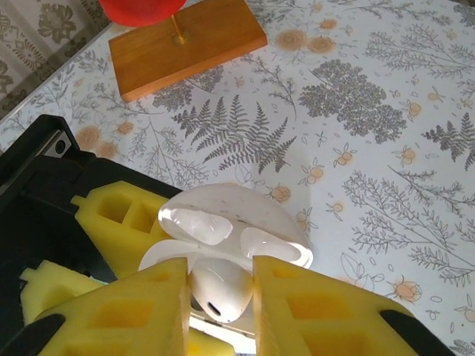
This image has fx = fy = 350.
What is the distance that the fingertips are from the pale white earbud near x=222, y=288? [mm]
10 mm.
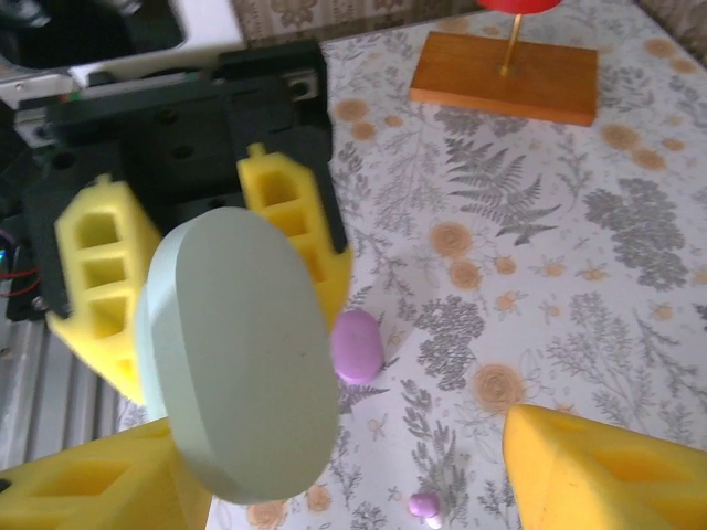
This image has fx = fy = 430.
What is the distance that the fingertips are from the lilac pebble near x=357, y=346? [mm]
255 mm.
